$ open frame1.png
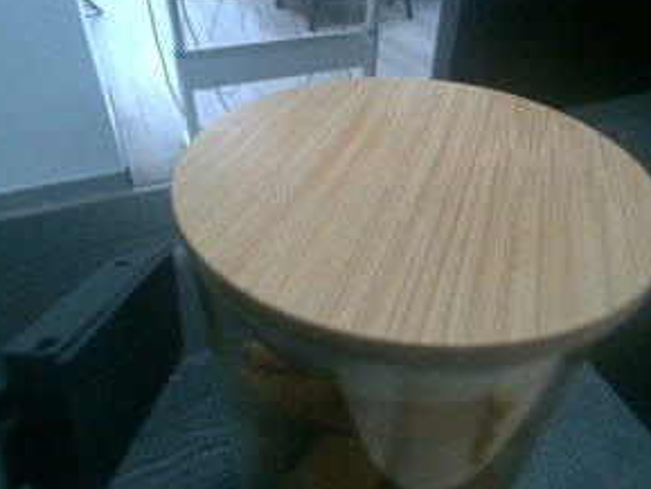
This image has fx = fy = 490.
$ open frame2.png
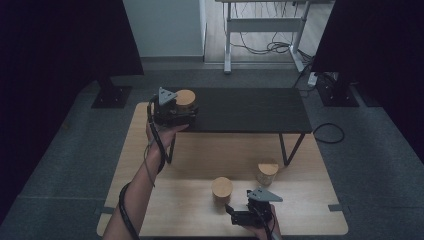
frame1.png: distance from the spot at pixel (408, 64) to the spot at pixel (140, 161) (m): 1.43
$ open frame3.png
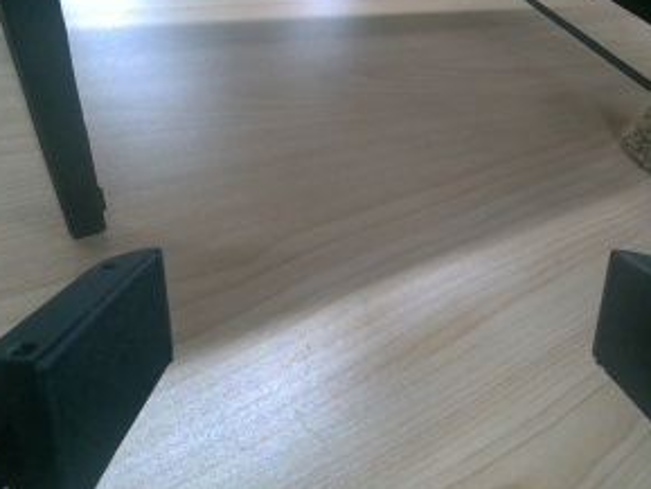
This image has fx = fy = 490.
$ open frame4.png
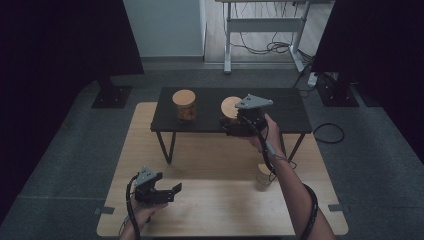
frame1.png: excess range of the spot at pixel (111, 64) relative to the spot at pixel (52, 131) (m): 1.02
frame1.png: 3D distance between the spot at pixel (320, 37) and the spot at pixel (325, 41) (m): 0.03
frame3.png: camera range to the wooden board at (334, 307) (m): 0.18
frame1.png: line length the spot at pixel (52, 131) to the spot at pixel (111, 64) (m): 1.21
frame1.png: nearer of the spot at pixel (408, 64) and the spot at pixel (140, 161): spot at pixel (140, 161)
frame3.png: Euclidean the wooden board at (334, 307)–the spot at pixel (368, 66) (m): 0.19
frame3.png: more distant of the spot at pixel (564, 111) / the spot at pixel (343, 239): spot at pixel (564, 111)
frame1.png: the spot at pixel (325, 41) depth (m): 1.73
